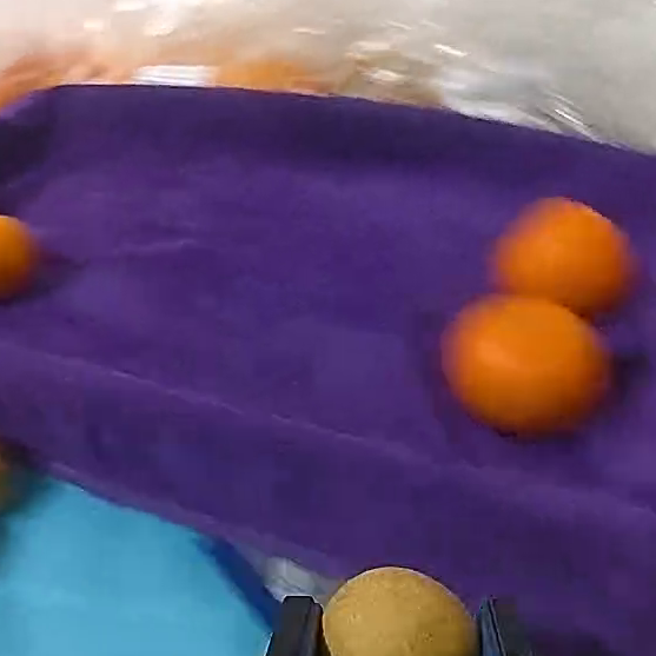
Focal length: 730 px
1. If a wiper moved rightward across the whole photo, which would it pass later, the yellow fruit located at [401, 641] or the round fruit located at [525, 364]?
the round fruit
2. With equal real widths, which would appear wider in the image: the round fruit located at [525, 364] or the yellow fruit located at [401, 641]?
the yellow fruit
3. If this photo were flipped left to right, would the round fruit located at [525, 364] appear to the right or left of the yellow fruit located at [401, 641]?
left
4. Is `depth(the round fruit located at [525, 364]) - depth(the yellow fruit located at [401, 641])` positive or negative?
positive
